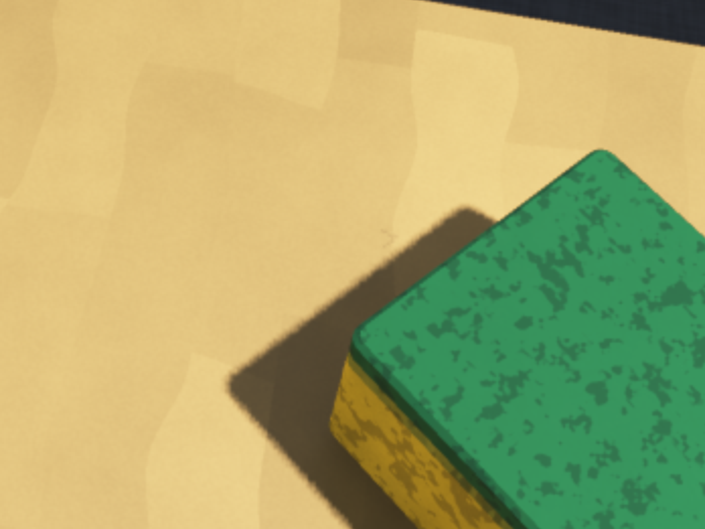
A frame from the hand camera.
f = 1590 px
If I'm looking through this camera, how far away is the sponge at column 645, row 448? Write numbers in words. Two hundred thirty-eight millimetres.
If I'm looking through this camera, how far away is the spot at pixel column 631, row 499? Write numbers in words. Two hundred thirty-four millimetres.
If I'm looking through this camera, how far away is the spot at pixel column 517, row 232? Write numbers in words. Two hundred fifty-five millimetres.
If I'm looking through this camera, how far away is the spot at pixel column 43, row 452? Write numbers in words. Two hundred sixty-four millimetres.
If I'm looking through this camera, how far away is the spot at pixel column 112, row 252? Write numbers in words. Two hundred eighty-four millimetres.
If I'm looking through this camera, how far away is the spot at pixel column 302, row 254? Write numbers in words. Two hundred eighty-nine millimetres.
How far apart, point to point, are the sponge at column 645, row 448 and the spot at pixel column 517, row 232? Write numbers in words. Forty millimetres.
